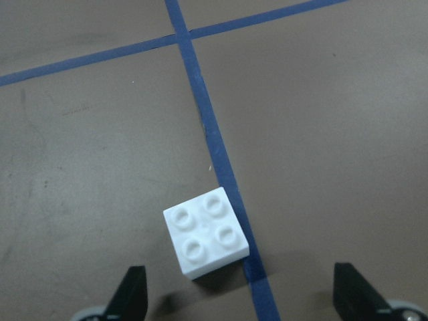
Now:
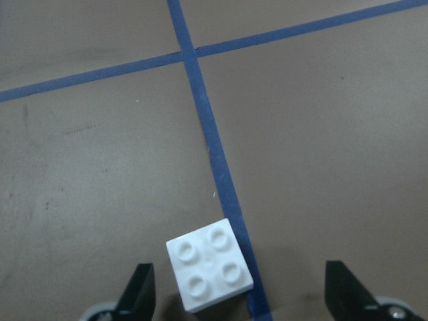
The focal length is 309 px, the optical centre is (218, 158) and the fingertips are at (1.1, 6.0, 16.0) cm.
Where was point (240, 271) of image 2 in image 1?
[235, 235]
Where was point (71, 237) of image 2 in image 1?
[70, 212]
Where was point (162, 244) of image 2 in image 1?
[160, 216]
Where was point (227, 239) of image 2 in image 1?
[222, 206]
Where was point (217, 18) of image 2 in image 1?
[211, 1]
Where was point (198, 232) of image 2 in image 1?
[194, 200]
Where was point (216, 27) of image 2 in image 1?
[209, 9]
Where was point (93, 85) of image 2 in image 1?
[89, 69]
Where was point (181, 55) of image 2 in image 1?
[175, 38]
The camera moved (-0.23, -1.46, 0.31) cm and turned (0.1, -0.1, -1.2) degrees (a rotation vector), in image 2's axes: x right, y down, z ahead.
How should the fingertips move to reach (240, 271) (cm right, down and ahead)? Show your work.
Same point in image 1: (235, 235)
Lens distortion: small
With the camera's turn undone = (235, 235) rotated by (-0.1, 0.1, 1.2) degrees = (234, 236)
Disparity in y = 236 - 271 = -35 px
Pixels from centre = 236 - 158 = 78 px
Depth = (focal length * move down - pixels from centre * move ahead) / disparity = (309 * (-1.46) - 78 * 0.31) / (-35) = (-451.14 - 24.18) / (-35) = -475.32 / (-35) = 13.6 cm
Right of the camera = (x - centre x) * depth / focal length = (240 - 218) * 13.6 / 309 = 1.0 cm
Down from the camera = (y - centre y) * depth / focal length = (271 - 158) * 13.6 / 309 = 5.0 cm
From the fingertips = (right, down, depth) - fingertips = (1.0, 5.0, 13.6) - (1.1, 6.0, 16.0) = (-0.1, -1.0, -2.4) cm
Between the fingers? maybe
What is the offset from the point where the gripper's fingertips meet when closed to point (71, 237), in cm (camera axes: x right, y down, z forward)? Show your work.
Same point in image 1: (70, 212)
Lens distortion: small
With the camera's turn undone = (70, 212) rotated by (-0.1, 0.1, 1.2) degrees = (70, 209)
Disparity in y = 209 - 237 = -28 px
Pixels from centre = 209 - 158 = 51 px
Depth = (focal length * move down - pixels from centre * move ahead) / disparity = (309 * (-1.46) - 51 * 0.31) / (-28) = (-451.14 - 15.81) / (-28) = -466.95 / (-28) = 16.7 cm
Right of the camera = (x - centre x) * depth / focal length = (71 - 218) * 16.7 / 309 = -7.9 cm
Down from the camera = (y - centre y) * depth / focal length = (237 - 158) * 16.7 / 309 = 4.3 cm
From the fingertips = (right, down, depth) - fingertips = (-7.9, 4.3, 16.7) - (1.1, 6.0, 16.0) = (-9.0, -1.7, 0.7) cm
Between the fingers? no
